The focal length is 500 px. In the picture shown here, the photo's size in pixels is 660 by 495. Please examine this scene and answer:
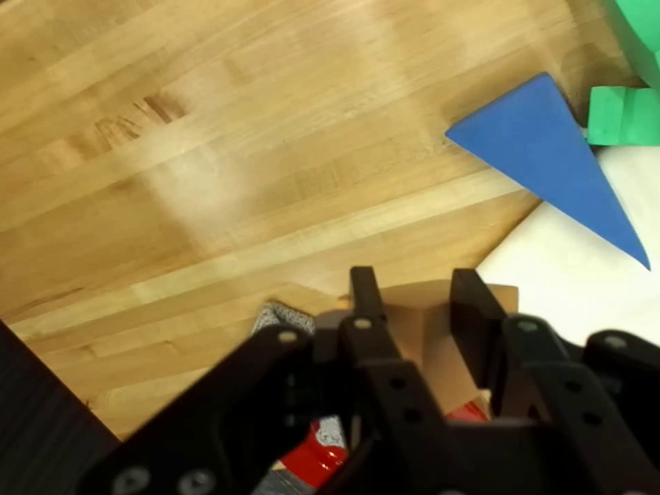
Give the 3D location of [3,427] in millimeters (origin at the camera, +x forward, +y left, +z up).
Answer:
(813, 528, -291)

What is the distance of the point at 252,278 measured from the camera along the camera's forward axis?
49.9 centimetres

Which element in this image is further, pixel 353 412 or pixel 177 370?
pixel 177 370

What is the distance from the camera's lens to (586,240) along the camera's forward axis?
0.388 m

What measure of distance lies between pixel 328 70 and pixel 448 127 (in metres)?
0.099

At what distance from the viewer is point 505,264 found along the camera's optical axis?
16.43 inches

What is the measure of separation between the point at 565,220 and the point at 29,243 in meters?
0.505

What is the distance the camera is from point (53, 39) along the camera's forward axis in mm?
392

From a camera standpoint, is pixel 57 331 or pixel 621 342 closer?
pixel 621 342

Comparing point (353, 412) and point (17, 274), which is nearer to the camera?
point (353, 412)

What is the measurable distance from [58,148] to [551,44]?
1.335ft

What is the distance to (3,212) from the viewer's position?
49.7 centimetres

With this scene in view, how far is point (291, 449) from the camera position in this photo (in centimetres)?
11.7

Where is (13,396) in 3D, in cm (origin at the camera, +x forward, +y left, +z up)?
(84.0, 52.9, -24.9)

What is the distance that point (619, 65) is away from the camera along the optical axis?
340 mm

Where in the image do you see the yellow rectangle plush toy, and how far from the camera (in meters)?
(436, 372), 0.160 meters

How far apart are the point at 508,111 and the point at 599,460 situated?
29.3 centimetres

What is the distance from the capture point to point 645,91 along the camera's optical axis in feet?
1.037
